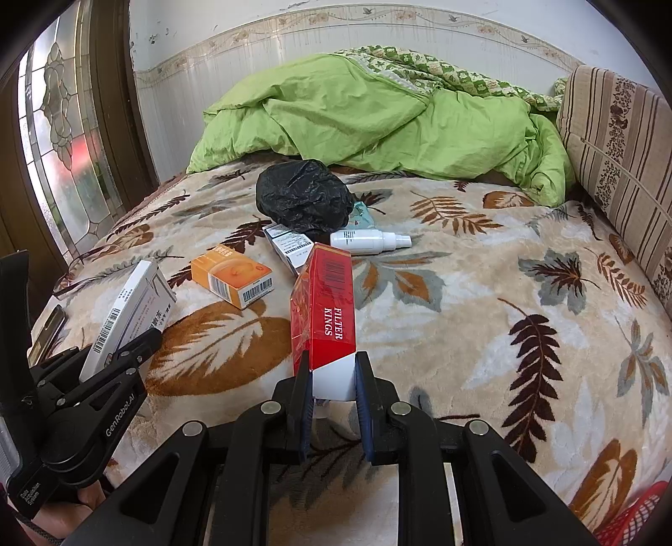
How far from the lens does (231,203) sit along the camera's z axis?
440mm

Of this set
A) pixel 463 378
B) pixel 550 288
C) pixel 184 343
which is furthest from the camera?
pixel 550 288

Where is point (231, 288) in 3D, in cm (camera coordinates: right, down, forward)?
(-9.4, -0.1, 22.9)

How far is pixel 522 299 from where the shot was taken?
0.723 feet

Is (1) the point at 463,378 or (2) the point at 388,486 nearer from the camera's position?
(2) the point at 388,486

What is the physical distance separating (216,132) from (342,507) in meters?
0.818

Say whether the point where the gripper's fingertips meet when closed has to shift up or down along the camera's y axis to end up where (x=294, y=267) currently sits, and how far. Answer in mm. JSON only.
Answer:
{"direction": "up", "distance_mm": 58}

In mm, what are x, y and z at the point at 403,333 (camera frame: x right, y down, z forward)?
(60, 37, 208)

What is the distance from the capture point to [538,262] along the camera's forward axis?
0.263m

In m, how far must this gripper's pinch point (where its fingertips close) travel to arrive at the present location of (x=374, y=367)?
0.067

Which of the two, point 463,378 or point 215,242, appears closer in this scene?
point 463,378

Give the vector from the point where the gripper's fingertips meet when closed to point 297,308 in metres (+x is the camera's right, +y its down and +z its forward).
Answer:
(-0.021, -0.026, 0.018)

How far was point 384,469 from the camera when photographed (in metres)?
0.126

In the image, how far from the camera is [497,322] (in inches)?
8.04

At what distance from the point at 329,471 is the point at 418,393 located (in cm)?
8.1

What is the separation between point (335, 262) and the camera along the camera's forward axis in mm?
144

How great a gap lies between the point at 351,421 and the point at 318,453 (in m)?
0.030

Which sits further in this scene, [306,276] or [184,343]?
[184,343]

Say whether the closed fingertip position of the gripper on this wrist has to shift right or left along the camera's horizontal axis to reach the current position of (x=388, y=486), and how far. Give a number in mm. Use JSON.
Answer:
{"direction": "right", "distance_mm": 33}

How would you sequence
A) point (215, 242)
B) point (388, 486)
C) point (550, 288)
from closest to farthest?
point (388, 486) → point (550, 288) → point (215, 242)

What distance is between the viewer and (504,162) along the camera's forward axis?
484 millimetres

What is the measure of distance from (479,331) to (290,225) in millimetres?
222

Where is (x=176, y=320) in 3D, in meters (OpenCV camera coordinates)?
(-0.159, 0.031, 0.229)

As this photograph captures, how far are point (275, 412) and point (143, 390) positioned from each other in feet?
0.306

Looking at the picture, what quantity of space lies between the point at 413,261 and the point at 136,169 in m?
1.152

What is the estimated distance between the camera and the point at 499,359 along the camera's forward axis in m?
0.173

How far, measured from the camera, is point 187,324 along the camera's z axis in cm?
22.3
